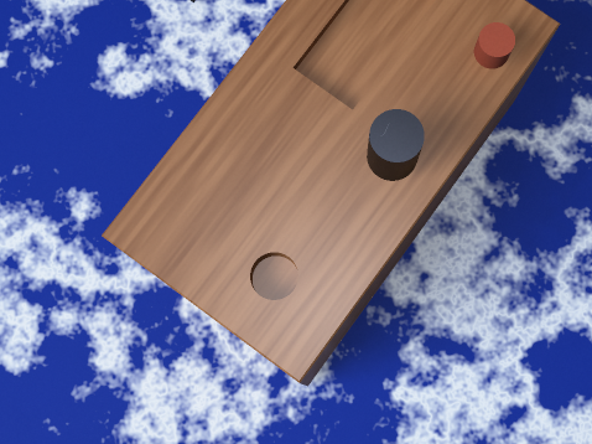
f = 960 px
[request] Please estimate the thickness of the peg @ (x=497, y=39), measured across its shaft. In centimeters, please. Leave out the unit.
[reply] 1.0
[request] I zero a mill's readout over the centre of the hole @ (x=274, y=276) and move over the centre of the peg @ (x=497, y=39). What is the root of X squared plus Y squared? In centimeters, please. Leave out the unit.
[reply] 9.1
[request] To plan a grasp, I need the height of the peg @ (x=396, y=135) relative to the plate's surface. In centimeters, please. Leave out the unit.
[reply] 2.2
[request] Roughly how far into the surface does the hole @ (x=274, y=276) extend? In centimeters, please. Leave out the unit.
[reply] 0.7
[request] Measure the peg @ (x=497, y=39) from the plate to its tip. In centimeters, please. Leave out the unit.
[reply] 1.0
